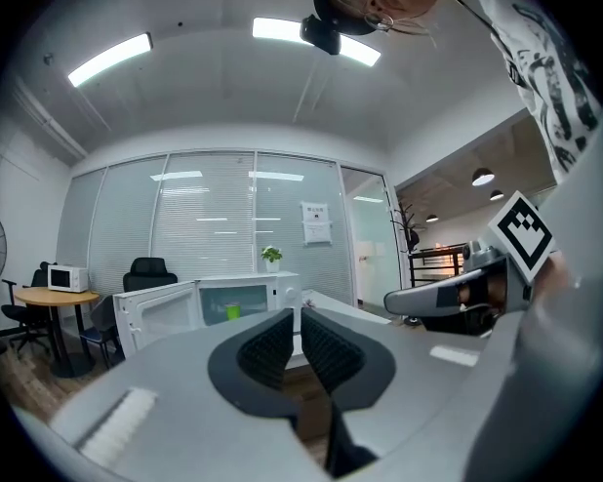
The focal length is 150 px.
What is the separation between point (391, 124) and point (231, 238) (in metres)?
3.28

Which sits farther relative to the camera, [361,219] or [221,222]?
[361,219]

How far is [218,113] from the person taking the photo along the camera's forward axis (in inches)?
56.66

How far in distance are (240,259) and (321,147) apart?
179.1 centimetres

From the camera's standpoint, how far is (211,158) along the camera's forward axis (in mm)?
1371

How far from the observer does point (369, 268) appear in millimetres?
1907

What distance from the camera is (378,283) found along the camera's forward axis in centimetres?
193.3

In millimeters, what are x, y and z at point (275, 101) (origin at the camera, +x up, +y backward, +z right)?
(2159, -1747, -406)

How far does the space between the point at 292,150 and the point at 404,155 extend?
6.174 ft

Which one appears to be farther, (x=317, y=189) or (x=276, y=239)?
(x=317, y=189)

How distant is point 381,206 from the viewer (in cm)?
214.9

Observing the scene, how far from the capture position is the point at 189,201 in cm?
125.1

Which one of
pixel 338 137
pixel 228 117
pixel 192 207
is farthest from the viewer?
pixel 338 137

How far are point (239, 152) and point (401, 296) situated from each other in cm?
191.8

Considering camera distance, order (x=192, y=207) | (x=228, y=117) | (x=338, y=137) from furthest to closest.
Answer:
1. (x=338, y=137)
2. (x=228, y=117)
3. (x=192, y=207)

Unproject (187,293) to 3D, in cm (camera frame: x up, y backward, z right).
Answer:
(-18.7, -43.3, -40.3)

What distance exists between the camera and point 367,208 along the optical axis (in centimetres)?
203.4

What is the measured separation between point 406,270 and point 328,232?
59.11 inches

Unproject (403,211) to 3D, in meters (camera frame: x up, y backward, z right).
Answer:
(0.451, -1.957, 1.555)

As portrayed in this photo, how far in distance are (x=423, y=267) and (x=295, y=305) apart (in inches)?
91.73

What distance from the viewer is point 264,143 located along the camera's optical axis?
158.7 centimetres

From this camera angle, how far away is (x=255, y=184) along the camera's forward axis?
1490mm

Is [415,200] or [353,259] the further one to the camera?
[415,200]
